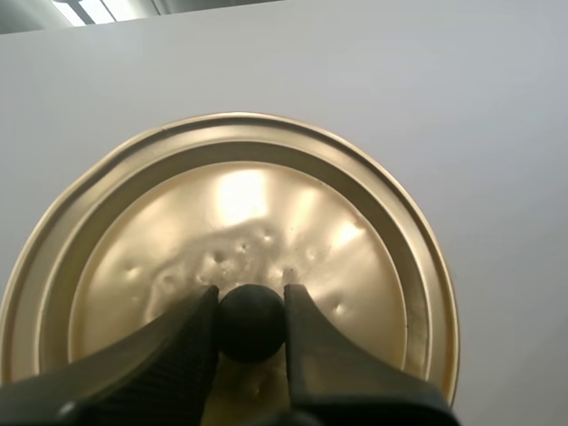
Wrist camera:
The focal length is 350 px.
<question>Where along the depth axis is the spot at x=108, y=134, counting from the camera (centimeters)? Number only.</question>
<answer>39.8</answer>
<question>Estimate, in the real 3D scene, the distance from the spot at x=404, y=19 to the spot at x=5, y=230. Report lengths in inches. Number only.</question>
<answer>20.4</answer>
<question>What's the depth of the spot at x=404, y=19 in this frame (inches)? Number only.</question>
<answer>16.6</answer>
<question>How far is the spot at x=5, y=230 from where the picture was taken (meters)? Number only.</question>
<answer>0.385</answer>
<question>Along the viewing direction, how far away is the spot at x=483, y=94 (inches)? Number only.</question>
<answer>16.6</answer>
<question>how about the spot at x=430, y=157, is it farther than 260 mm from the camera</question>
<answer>yes</answer>
